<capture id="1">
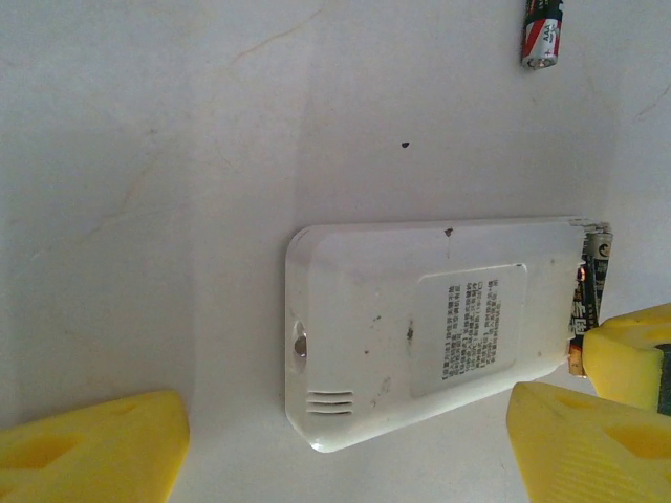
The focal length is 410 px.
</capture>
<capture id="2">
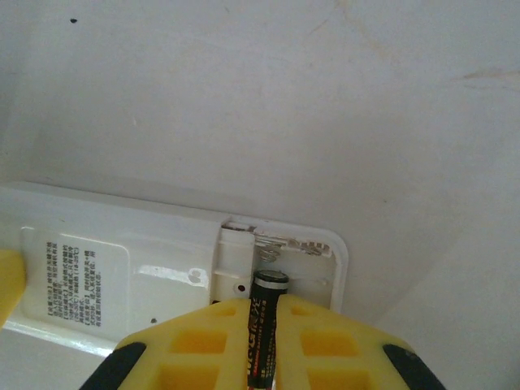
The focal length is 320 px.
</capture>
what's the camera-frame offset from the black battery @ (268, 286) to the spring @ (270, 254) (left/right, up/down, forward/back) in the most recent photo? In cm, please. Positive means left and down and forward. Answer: [-0.1, -0.7, 0.6]
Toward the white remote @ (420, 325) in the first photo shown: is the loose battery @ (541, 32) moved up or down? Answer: down
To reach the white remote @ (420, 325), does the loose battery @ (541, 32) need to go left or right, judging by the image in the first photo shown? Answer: left
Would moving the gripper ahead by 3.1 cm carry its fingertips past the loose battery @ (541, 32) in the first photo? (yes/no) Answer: No.
